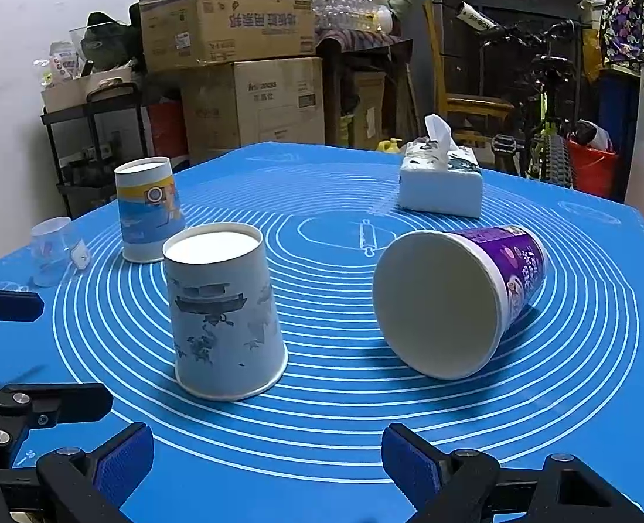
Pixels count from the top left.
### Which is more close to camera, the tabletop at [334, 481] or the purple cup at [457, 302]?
The tabletop

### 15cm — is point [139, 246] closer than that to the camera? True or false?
False

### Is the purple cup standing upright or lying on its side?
Lying on its side

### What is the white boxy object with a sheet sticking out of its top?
A tissue box

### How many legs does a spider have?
Eight

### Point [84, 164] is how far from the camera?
124.3cm

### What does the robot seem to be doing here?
Handling paper cups on a table

